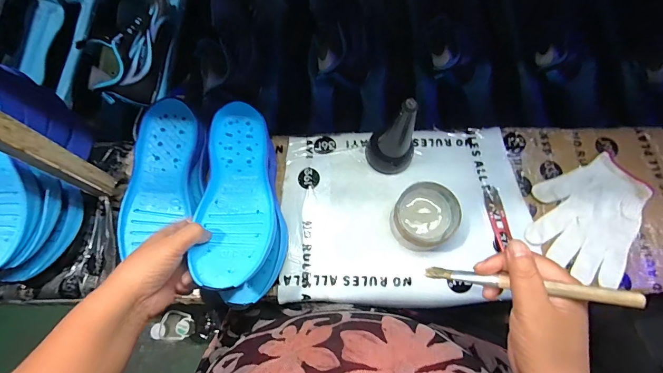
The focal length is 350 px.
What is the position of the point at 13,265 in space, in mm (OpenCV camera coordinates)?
(-389, 96, 424)

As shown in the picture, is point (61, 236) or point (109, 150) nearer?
point (61, 236)

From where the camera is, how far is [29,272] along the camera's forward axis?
0.442m

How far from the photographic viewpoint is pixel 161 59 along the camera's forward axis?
63.9 cm

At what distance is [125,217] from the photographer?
44.8cm

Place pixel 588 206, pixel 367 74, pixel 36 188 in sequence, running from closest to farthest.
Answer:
pixel 36 188, pixel 588 206, pixel 367 74

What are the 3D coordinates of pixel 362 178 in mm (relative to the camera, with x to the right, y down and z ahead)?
(46, -11, 514)

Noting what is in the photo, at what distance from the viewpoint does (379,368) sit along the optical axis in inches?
11.06

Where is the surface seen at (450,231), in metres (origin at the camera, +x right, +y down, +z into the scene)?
(0.152, 0.057, 0.442)

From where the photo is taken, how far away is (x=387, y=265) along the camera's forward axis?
0.473m

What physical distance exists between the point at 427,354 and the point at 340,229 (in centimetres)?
22.0

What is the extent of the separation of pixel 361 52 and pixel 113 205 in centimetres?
46.4

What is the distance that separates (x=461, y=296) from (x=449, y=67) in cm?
37.3

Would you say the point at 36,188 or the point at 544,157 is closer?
the point at 36,188

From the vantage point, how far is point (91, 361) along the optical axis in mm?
303

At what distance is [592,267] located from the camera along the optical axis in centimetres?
47.3

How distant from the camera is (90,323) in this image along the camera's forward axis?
310 millimetres

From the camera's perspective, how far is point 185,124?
1.606 feet

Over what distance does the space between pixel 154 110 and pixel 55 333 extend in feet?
0.930

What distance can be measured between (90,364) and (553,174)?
609 mm

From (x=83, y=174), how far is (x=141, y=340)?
0.866 metres

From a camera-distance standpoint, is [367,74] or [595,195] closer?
[595,195]

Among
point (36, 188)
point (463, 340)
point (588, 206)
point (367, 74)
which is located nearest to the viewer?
point (36, 188)
